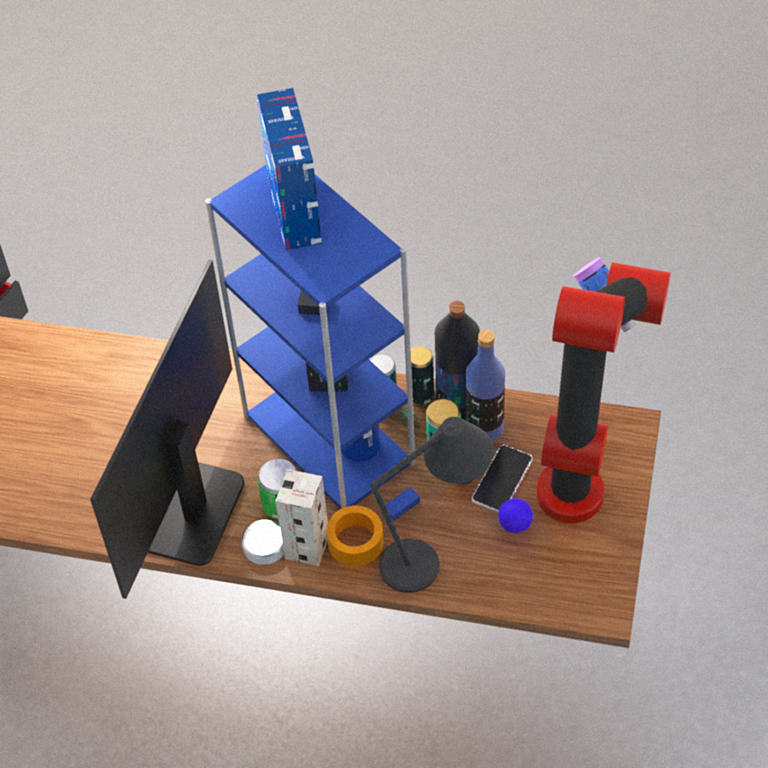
How much distance lies between the can at pixel (422, 375) and the bottle at pixel (486, 388), point to point (m)?
Answer:
0.17 m
How much distance lies between point (576, 544) and the box at pixel (289, 168), point to point (m)?
Answer:
1.00 m
How much distance lies between the phone at pixel (501, 478) and point (34, 319), point to point (m)?
Answer:
1.75 m
How much distance lies between point (392, 431) and point (206, 414), point to point (m)?
Answer:
0.39 m
